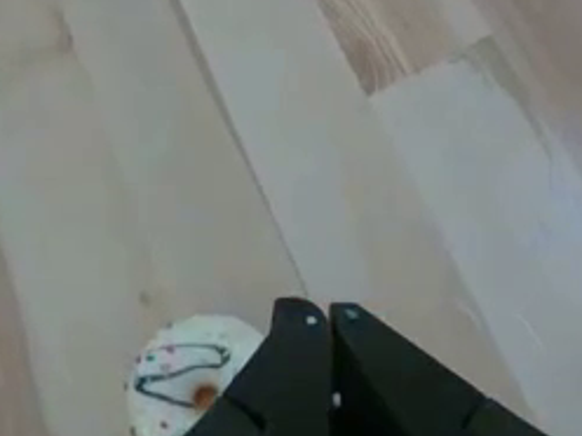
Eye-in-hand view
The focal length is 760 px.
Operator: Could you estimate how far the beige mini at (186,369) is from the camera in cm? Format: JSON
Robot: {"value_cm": 22.2}
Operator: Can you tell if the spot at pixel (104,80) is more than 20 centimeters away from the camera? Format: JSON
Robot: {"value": true}
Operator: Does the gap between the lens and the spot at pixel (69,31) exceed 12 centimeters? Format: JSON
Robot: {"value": true}
